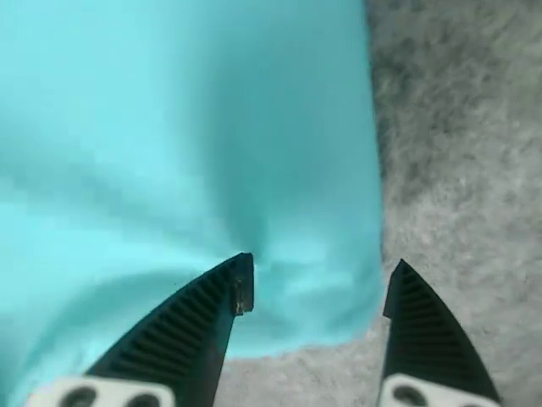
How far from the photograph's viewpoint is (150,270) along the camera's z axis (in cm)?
14.5

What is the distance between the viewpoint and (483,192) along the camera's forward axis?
0.449ft

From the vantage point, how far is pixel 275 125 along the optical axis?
0.391 feet

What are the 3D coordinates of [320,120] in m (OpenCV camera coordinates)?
(0.013, -0.026, 0.118)

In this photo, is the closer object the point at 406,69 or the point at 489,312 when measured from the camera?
the point at 406,69

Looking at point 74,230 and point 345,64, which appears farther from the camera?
point 74,230

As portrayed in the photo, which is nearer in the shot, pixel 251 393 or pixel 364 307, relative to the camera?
pixel 364 307

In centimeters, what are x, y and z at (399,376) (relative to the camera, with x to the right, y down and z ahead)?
(2.4, 3.4, 7.6)

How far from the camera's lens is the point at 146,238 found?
0.456 ft

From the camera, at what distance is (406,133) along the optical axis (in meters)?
0.13

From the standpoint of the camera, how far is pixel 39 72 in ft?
0.37

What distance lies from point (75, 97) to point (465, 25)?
0.12 metres

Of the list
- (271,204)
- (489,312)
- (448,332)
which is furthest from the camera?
(489,312)

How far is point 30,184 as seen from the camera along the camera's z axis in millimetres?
130

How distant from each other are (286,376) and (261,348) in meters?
0.03

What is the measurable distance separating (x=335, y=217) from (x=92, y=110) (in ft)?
0.28

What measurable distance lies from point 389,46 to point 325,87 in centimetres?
2.3

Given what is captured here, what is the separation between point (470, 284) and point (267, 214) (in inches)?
3.53

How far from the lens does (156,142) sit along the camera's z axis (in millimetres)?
123

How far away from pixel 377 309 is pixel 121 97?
12.0 centimetres

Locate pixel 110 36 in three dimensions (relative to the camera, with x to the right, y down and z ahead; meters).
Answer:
(-0.048, -0.047, 0.109)

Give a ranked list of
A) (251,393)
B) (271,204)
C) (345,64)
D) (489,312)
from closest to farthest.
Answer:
(345,64)
(271,204)
(489,312)
(251,393)

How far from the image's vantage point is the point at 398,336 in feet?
0.30
